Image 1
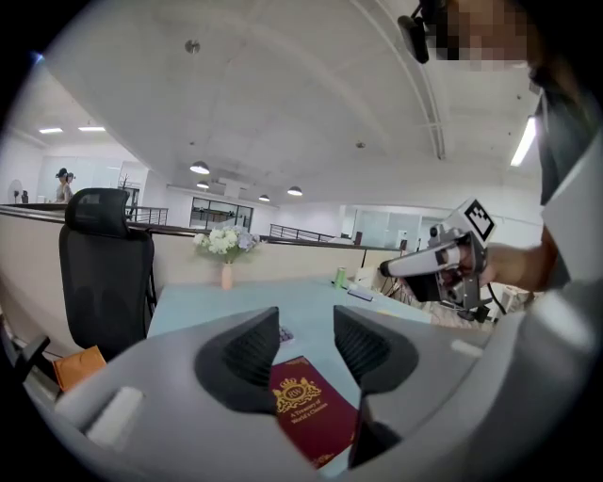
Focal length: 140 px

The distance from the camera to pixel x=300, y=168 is 16 ft.
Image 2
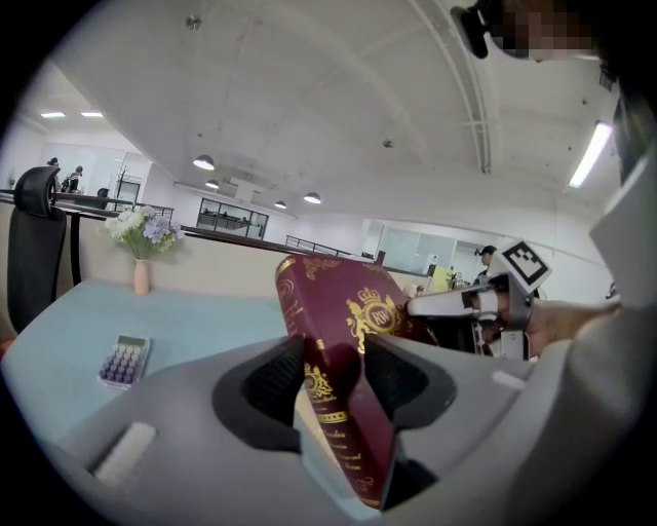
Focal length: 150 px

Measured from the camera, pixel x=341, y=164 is 13 ft away.
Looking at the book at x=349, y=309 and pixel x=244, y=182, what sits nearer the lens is the book at x=349, y=309.
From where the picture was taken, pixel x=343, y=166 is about 13 ft away.
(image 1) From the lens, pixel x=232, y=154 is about 13 ft away.
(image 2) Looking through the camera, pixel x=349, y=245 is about 16 ft away.
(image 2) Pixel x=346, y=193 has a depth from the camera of 16 ft.
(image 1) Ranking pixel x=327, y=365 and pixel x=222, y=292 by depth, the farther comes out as pixel x=222, y=292.
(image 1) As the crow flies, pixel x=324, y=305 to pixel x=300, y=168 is 17 ft.
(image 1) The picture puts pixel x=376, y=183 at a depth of 12 ft.
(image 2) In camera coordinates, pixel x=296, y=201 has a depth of 20 ft.
